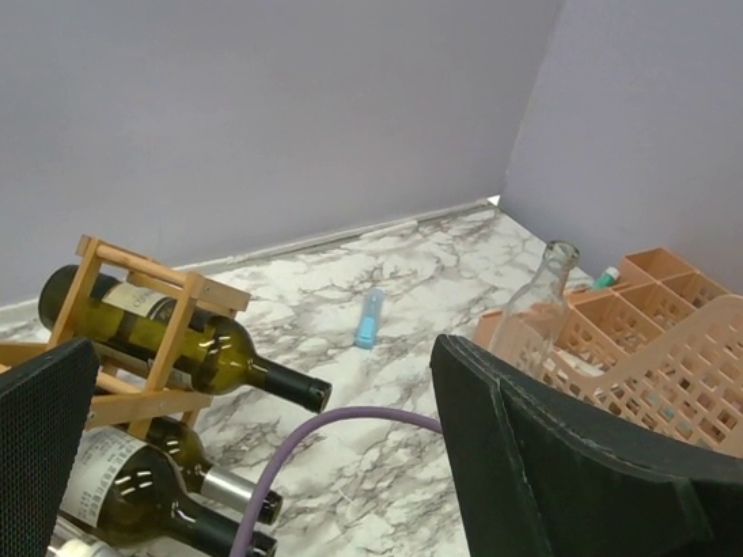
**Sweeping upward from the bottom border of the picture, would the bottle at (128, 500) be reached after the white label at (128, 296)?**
No.

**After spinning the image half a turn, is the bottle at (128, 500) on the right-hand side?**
Yes.

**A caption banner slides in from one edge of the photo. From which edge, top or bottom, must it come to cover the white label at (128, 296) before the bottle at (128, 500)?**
Top.

